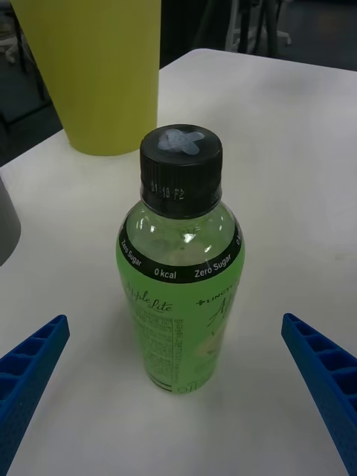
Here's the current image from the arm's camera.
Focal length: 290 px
Q: How far does the camera sit from the bottle at (180, 263)?
[1] 54.4cm
[2] 11.8cm
[3] 25.3cm
A: 2
Q: width check, the black ribbed cap at (178, 171) vs 6.2cm: is it wider
[1] No
[2] Yes
A: 1
Q: How far from the camera would you say the black ribbed cap at (178, 171) is?
[1] 9.6cm
[2] 2.4cm
[3] 4.8cm
[4] 19.2cm
A: 1
Q: If you measured straight from the black ribbed cap at (178, 171) to the bottle at (180, 263) with a ruler, what would you get?
[1] 7.5cm
[2] 2.0cm
[3] 3.9cm
A: 3
